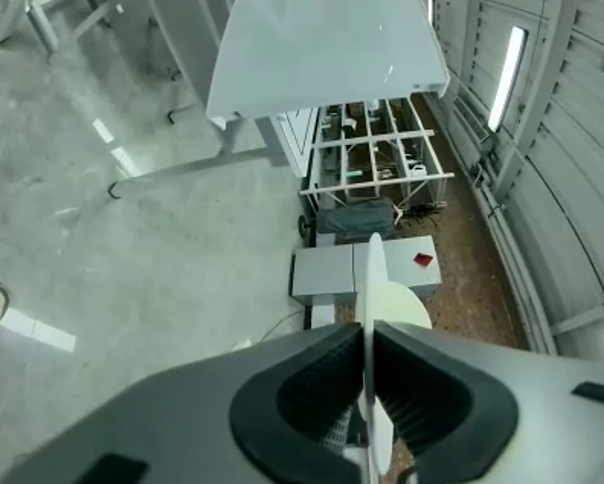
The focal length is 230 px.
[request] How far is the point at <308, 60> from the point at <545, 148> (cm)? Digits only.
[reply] 290.2
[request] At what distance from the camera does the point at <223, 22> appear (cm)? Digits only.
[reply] 30.3
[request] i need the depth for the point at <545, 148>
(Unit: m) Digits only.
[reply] 1.438
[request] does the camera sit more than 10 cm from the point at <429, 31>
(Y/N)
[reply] Y
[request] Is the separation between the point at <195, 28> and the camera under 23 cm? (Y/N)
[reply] N
